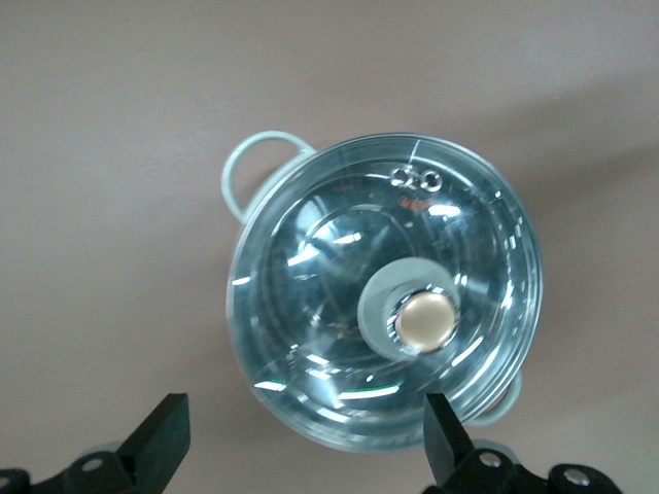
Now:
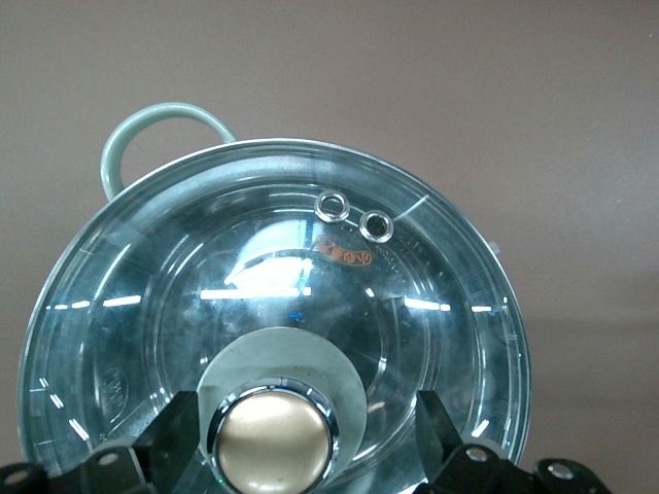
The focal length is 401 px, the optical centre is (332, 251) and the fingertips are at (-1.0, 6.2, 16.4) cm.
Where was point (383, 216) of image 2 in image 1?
[434, 173]
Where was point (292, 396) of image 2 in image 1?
[426, 293]
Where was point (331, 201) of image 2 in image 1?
[400, 172]
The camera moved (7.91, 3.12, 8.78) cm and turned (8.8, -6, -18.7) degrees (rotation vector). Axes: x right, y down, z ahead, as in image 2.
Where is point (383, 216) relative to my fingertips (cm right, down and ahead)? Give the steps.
Match in image 1: (434, 173)
Lens distortion: small
Corrected for the turn = (434, 173) rotated by (-8.8, 6, 18.7) degrees = (488, 277)
Parallax in x = 488 − 383 = 105 px
Pixels from centre = 488 − 332 = 156 px
Depth = (focal length × move right − pixels from centre × move ahead) ÷ parallax = (401 × 7.91 − 156 × 8.78) ÷ 105 = (3171.91 − 1369.68) ÷ 105 = 1802.23 ÷ 105 = 17.2 cm
Right of the camera = (x − centre x) × depth ÷ focal length = (383 − 332) × 17.2 ÷ 401 = 2.2 cm
Down from the camera = (y − centre y) × depth ÷ focal length = (216 − 251) × 17.2 ÷ 401 = -1.5 cm
Offset = (right, down, depth) − fingertips = (2.2, -1.5, 17.2) − (-1.0, 6.2, 16.4) = (3.2, -7.7, 0.8) cm
If I closed now, would that point be between the fingertips? no
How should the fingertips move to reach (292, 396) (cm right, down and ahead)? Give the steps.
Match in image 1: (426, 293)
Lens distortion: small
Corrected for the turn = (426, 293) rotated by (-8.8, 6, 18.7) degrees = (445, 395)
Parallax in x = 445 − 292 = 153 px
Pixels from centre = 445 − 332 = 113 px
Depth = (focal length × move right − pixels from centre × move ahead) ÷ parallax = (401 × 7.91 − 113 × 8.78) ÷ 153 = (3171.91 − 992.14) ÷ 153 = 2179.77 ÷ 153 = 14.2 cm
Right of the camera = (x − centre x) × depth ÷ focal length = (292 − 332) × 14.2 ÷ 401 = -1.4 cm
Down from the camera = (y − centre y) × depth ÷ focal length = (396 − 251) × 14.2 ÷ 401 = 5.1 cm
Offset = (right, down, depth) − fingertips = (-1.4, 5.1, 14.2) − (-1.0, 6.2, 16.4) = (-0.4, -1.1, -2.2) cm
If I closed now, would that point be between the fingertips? maybe
